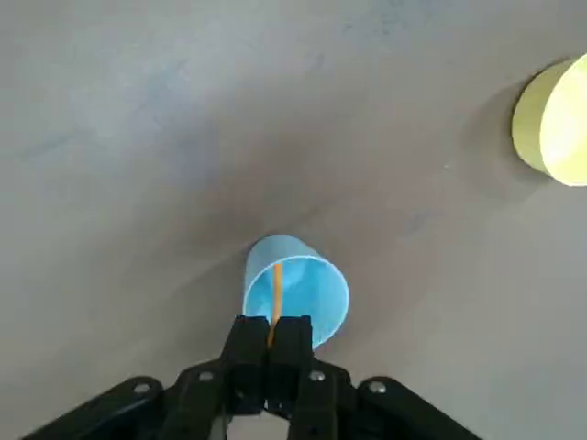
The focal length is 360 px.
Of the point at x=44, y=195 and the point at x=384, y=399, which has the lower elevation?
It's the point at x=44, y=195.
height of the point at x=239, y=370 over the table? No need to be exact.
Its height is 8 inches.
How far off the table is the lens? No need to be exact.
It's 12 inches up.
